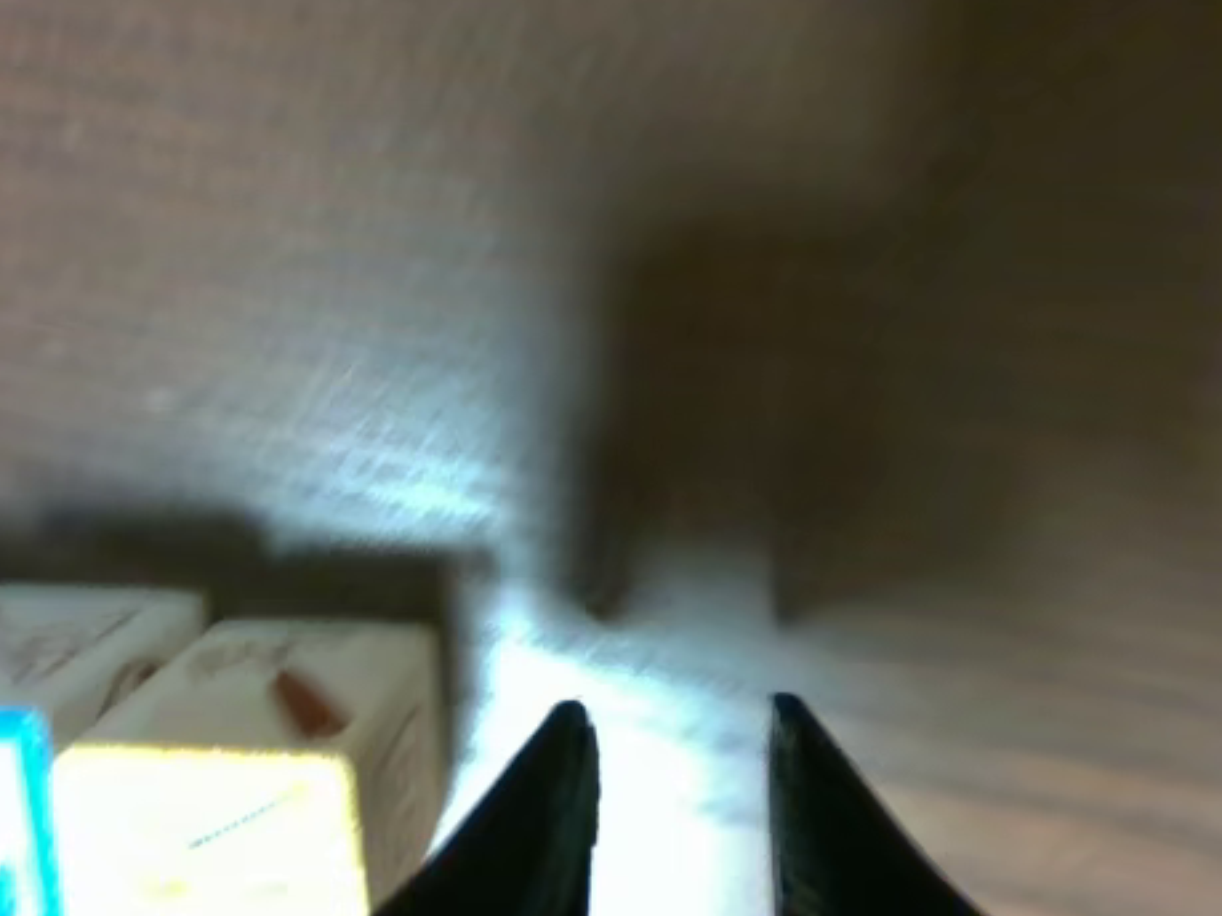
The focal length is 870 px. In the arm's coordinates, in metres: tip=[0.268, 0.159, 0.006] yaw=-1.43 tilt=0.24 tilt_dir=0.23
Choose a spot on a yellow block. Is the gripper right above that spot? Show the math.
Yellow block: pixel (219, 813)
Where the gripper would land: (665, 697)
Gap right in the image ≈ -0.043 m
Gap up in the image ≈ 0.002 m
Image right, in the arm's axes = (cos(yaw), sin(yaw)) = (cos(-1.43), sin(-1.43)) = (0.140, -0.990)
Image up, in the arm's axes = (-sin(yaw), cos(yaw)) = (0.990, 0.140)
Move = gap right * image right + gap up * image up = -0.043 * (0.140, -0.990) + 0.002 * (0.990, 0.140) = (-0.004, 0.043) m
Target = tip + move = (0.268, 0.159) + (-0.004, 0.043) = (0.264, 0.202) m
Length of the move = sqrt((-0.004)^2 + 0.043^2) = 0.043 m
Lined up (within 0.02 m)? 0.043 >= 0.02, so no
